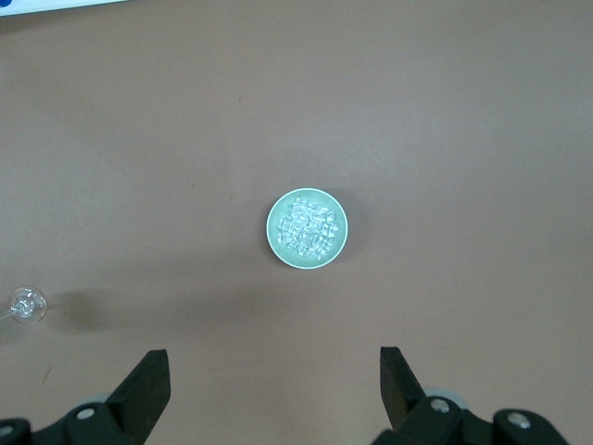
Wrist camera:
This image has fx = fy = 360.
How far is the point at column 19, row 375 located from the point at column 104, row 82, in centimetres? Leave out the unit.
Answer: 57.2
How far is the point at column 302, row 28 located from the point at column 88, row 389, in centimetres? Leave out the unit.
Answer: 77.5
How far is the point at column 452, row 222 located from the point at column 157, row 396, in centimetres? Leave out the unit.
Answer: 61.0
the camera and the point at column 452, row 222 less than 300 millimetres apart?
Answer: no
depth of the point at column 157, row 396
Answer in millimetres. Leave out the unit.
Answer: 137
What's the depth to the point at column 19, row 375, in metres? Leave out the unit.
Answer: 0.677
